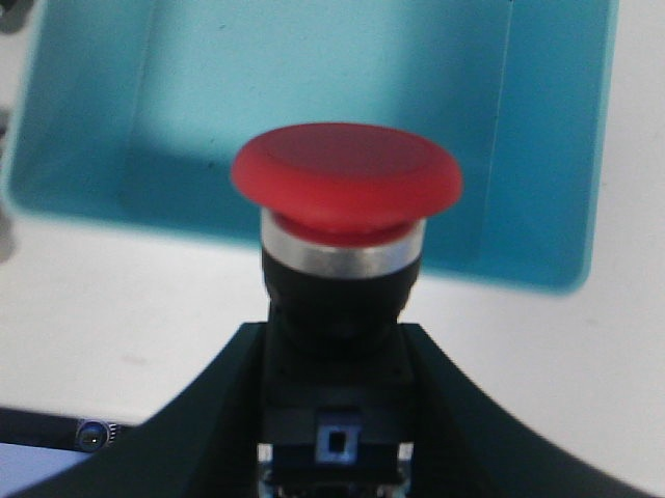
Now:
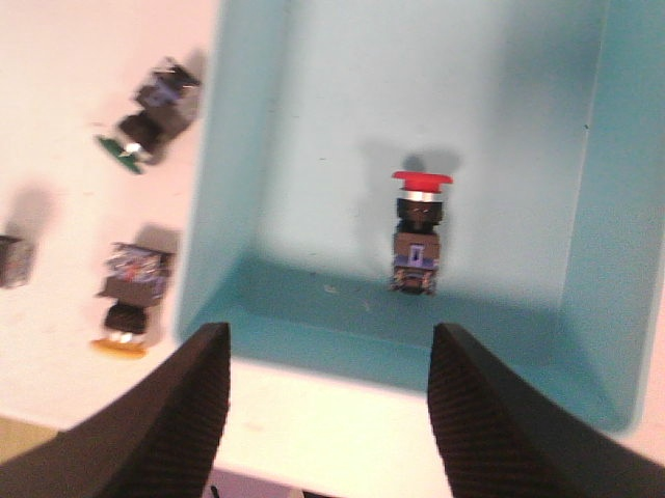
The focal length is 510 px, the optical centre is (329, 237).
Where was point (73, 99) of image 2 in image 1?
out of view
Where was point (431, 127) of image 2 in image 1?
out of view
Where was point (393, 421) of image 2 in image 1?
hidden
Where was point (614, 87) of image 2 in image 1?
out of view
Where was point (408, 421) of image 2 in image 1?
hidden
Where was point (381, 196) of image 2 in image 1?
[293, 73]
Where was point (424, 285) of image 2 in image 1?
hidden
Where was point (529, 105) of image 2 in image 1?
out of view
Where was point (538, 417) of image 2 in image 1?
on the gripper
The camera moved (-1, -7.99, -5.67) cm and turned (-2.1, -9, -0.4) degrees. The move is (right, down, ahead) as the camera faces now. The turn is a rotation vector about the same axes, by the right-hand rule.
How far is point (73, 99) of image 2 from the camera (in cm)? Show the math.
Match in image 1: out of view, so can't triangulate
Depth by eye: about 38.2 cm
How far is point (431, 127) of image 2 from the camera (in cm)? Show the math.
Match in image 1: out of view, so can't triangulate
Depth by eye: about 35.4 cm
